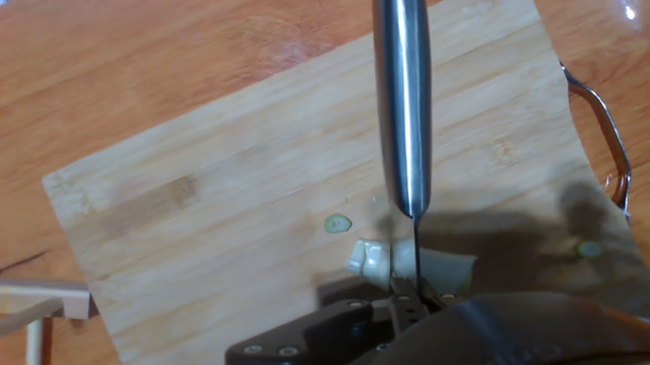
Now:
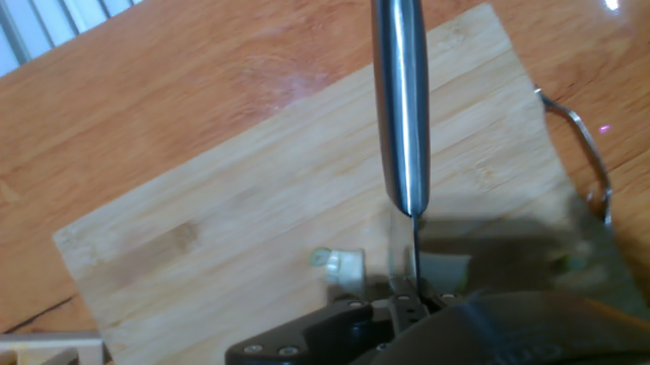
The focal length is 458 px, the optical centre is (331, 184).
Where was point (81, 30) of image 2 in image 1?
out of view
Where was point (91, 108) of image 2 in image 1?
[80, 55]
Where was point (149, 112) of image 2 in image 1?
[141, 65]
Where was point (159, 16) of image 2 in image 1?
out of view
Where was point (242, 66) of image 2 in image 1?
[244, 26]
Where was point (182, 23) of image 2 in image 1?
out of view
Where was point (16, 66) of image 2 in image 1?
out of view
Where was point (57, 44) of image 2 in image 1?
out of view
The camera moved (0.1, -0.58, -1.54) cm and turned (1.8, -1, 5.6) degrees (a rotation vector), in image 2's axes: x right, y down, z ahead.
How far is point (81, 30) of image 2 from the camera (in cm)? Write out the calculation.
In image 1: out of view, so can't triangulate
Estimated depth ≈ 33.7 cm
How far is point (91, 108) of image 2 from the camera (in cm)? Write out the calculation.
In image 1: (80, 55)
Lens distortion: small
Without the rotation = (80, 55) rotated by (-1.8, 1, -5.6) degrees = (82, 96)
Disparity in y = 96 - 108 = -12 px
Pixels from centre = 96 - 184 = -88 px
Depth = (focal length · move down - pixels from centre · move ahead) / disparity = (458 · (-0.58) - (-88) · (-1.54)) / (-12) = (-265.64 - 135.52) / (-12) = -401.16 / (-12) = 33.4 cm
